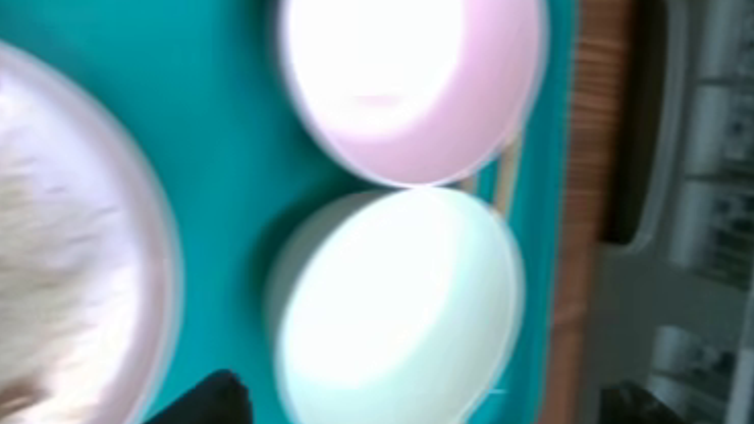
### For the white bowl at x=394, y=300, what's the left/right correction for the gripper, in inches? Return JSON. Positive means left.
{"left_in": 0.6}

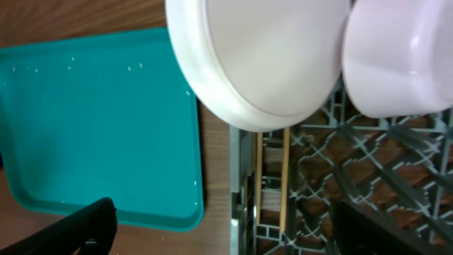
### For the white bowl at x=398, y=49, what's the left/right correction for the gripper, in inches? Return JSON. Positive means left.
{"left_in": -4.6}

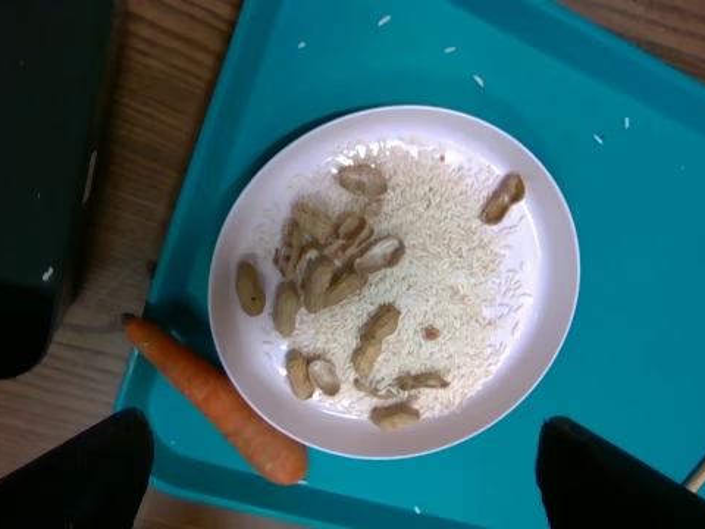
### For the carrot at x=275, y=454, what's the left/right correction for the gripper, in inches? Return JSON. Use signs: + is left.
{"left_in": 1.4}

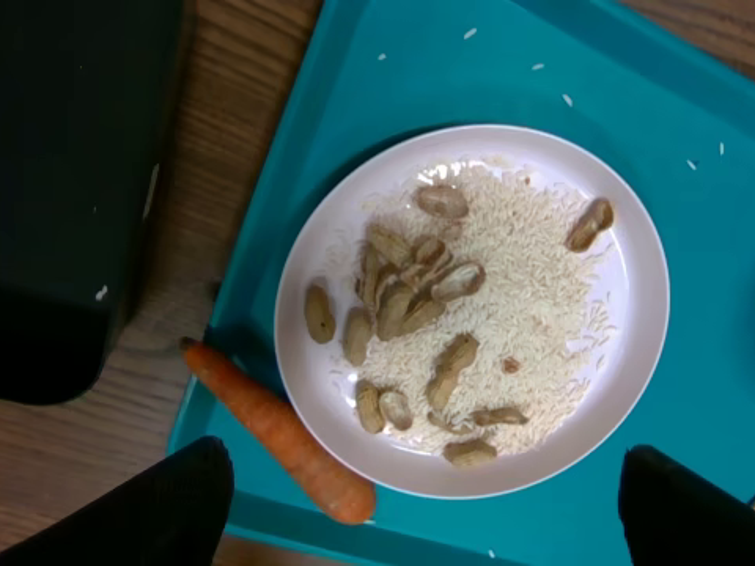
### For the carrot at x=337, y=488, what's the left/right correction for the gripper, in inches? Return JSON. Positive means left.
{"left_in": 1.7}

